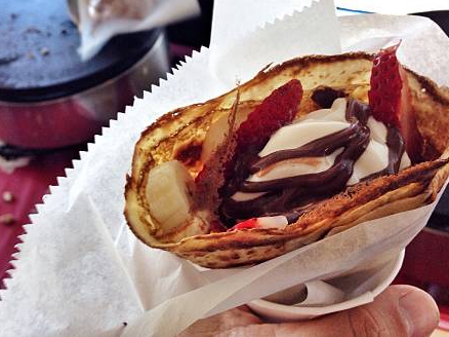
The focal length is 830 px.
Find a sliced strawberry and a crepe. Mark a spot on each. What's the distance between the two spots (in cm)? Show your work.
Sliced strawberry: pixel (394, 100), depth ≈ 29.8 cm
Crepe: pixel (325, 213), depth ≈ 27.2 cm
Difference across the image ≈ 4.7 cm
Depth difference = 29.8 - 27.2 = 2.6 cm
Distance = √(difference across the image² + depth difference²) = √(4.7² + 2.6²) = 5.4 cm
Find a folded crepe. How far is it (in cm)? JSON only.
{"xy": [214, 151], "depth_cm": 30.2}
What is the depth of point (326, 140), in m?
0.296
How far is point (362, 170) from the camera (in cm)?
29.1
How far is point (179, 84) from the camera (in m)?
0.329
